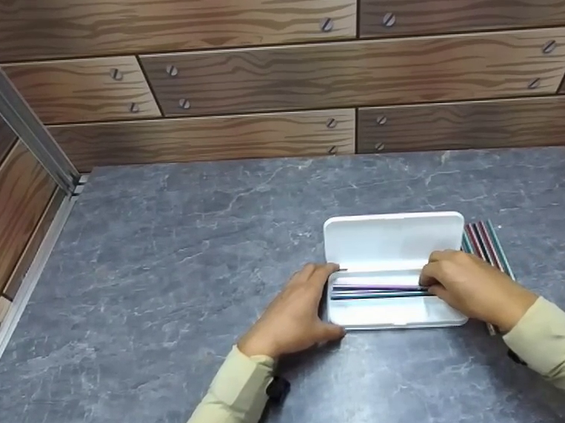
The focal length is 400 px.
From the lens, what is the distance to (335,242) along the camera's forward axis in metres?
0.600

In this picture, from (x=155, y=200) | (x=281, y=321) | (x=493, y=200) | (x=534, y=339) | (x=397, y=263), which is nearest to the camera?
(x=534, y=339)

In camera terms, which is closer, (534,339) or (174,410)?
(534,339)

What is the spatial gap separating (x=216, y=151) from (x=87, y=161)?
0.901 ft

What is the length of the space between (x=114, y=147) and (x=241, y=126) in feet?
0.867

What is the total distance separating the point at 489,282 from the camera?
18.40 inches

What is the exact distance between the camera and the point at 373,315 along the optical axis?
573 millimetres

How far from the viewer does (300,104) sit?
729 mm

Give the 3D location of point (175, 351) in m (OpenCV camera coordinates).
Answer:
(-0.153, 0.202, 0.593)

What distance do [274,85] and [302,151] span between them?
155mm

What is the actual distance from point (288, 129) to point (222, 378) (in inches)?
18.79

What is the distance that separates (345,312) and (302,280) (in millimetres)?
85

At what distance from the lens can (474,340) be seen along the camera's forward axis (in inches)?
21.12

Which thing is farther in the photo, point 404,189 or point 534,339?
point 404,189

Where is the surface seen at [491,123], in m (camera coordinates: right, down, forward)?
(0.394, -0.166, 0.732)

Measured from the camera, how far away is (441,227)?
0.569 meters

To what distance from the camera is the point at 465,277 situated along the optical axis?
480mm

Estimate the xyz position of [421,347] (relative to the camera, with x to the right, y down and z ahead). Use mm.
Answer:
(194, 190, 543)

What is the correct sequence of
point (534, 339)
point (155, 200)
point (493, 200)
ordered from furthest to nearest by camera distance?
point (155, 200) > point (493, 200) > point (534, 339)

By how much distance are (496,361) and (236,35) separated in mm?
608

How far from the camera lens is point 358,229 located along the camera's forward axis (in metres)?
0.585

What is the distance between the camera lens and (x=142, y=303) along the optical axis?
65.1cm

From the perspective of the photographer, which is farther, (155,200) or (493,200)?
(155,200)
